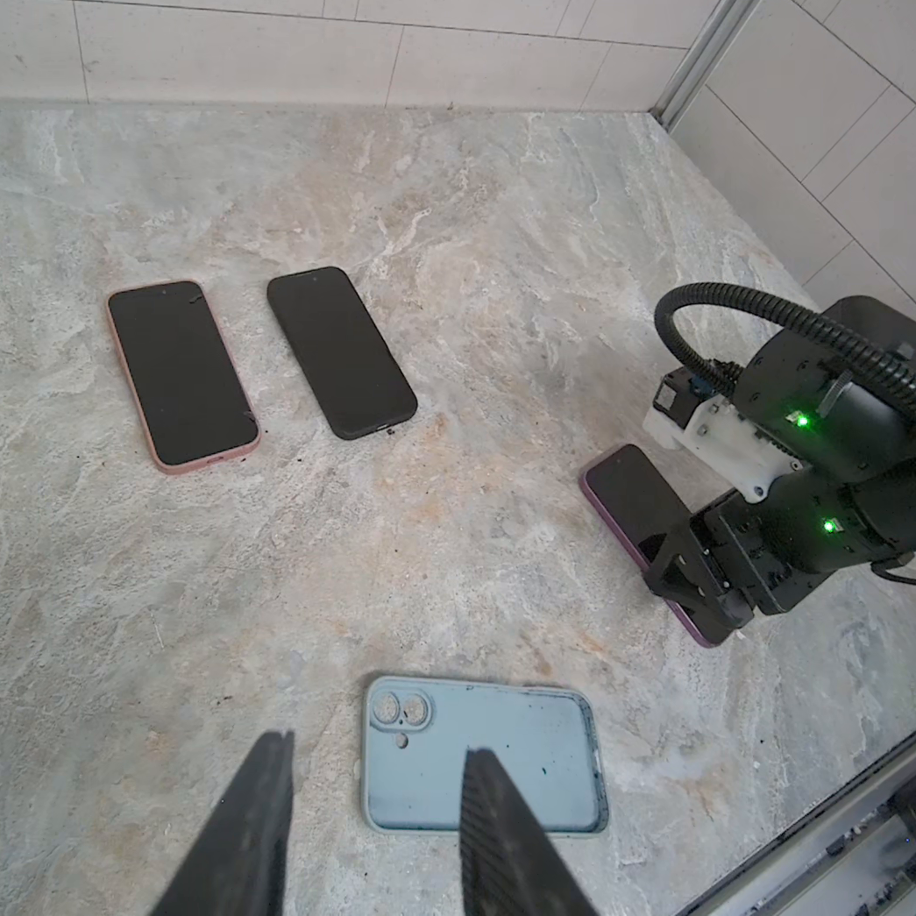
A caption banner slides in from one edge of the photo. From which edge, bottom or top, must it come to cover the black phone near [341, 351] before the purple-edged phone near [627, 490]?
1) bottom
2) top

2

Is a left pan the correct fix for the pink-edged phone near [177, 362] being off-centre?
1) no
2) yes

2

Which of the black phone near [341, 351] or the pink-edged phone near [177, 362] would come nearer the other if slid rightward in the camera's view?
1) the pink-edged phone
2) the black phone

1

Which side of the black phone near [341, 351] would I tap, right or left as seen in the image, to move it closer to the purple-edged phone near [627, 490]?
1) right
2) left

2

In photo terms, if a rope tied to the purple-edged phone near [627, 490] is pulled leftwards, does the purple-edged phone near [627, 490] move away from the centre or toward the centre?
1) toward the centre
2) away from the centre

1

